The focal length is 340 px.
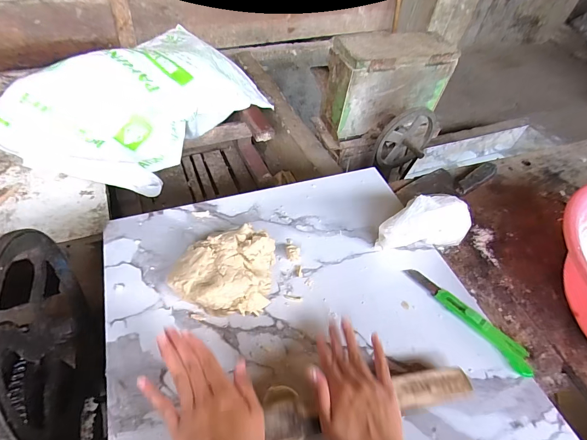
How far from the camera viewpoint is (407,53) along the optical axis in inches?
34.56

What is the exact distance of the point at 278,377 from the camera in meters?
0.41

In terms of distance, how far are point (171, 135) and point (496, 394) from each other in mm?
864

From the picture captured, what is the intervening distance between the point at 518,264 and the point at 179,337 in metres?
0.53

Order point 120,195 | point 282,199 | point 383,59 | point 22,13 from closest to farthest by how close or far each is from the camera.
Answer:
point 282,199 < point 383,59 < point 120,195 < point 22,13

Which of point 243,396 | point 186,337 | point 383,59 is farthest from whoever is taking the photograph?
point 383,59

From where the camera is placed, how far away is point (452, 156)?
1969 millimetres

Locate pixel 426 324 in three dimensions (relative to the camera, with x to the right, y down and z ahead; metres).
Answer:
(0.186, 0.145, 0.468)

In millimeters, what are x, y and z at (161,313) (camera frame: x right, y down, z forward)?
(-175, 124, 447)

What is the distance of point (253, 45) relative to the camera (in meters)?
1.48

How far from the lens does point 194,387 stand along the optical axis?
33.7 centimetres

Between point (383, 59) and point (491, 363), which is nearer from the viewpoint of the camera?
point (491, 363)

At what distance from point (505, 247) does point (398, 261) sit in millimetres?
207

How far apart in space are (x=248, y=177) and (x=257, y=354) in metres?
0.81

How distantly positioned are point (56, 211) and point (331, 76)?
30.74 inches

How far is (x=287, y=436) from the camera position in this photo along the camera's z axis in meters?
0.34

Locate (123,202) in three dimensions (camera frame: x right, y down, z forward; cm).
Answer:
(-49.8, -5.2, 98.6)

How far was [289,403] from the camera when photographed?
13.80 inches

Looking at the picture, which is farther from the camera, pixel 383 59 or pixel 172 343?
pixel 383 59

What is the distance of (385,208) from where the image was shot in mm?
594

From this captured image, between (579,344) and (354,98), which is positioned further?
(354,98)

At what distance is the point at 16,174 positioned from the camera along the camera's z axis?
33.40 inches

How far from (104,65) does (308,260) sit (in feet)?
2.43
